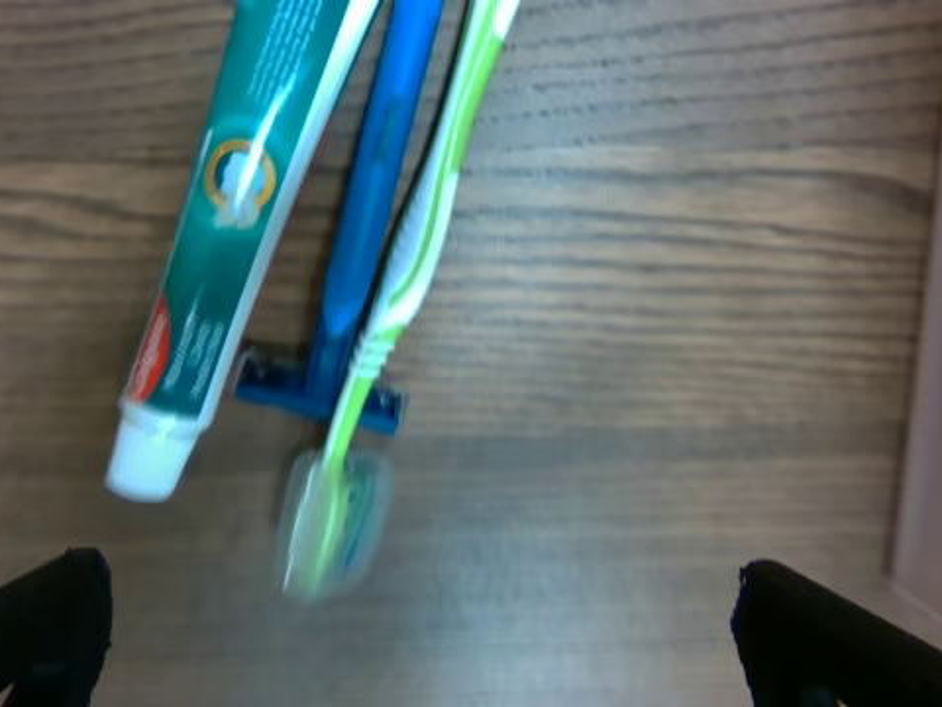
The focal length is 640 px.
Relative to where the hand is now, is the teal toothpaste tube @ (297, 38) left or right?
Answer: Left.
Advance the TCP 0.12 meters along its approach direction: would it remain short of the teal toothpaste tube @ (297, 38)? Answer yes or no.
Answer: No.
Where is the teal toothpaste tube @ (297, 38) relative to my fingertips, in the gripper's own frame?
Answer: Left by 0.027 meters / up by 0.073 meters / forward by 0.080 meters.
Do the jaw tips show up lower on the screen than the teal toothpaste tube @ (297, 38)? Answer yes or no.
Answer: Yes.
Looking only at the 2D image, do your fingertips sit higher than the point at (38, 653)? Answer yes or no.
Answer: Yes.
